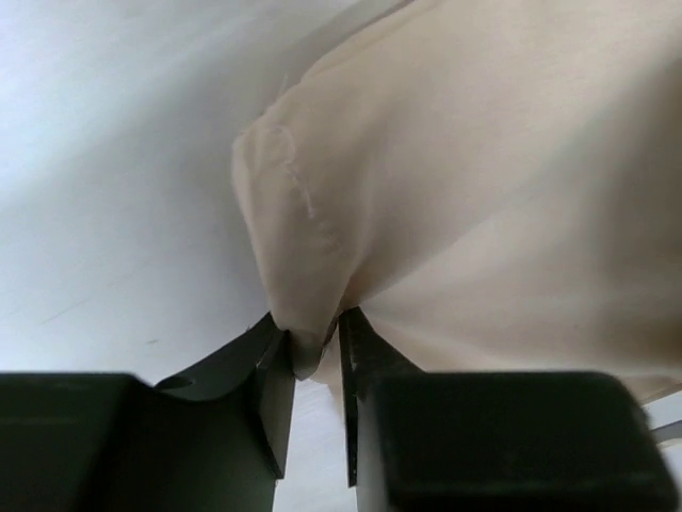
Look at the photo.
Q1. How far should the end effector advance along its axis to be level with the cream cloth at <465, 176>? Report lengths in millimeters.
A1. Approx. 12 mm

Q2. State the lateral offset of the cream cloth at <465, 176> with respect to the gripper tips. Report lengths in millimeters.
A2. Right by 43 mm

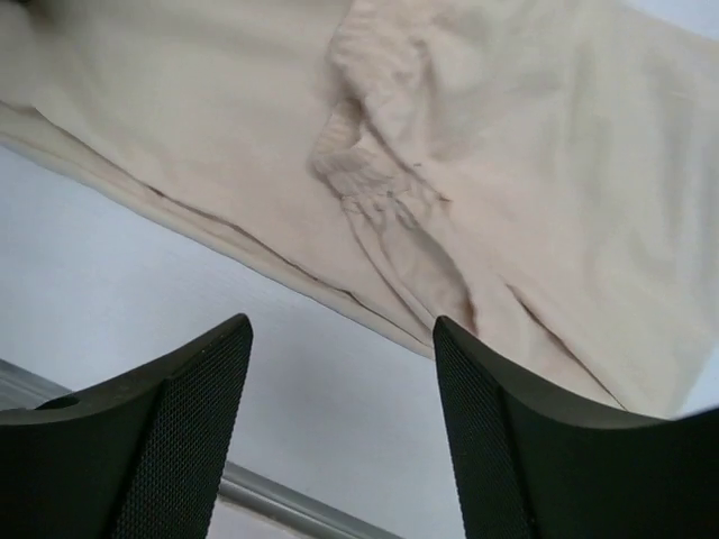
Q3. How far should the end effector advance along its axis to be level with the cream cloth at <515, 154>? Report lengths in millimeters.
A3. Approx. 182 mm

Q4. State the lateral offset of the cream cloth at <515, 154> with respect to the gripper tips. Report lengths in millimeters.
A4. Right by 115 mm

